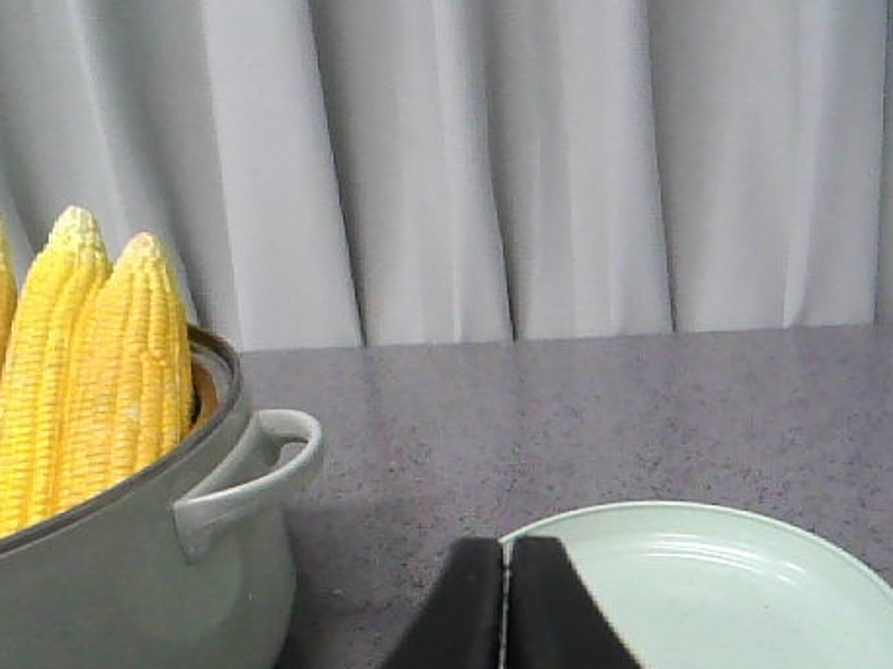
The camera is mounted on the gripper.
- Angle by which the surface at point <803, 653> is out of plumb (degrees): 80
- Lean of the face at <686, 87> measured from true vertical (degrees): 1
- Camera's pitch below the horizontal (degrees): 21
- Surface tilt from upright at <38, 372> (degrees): 52
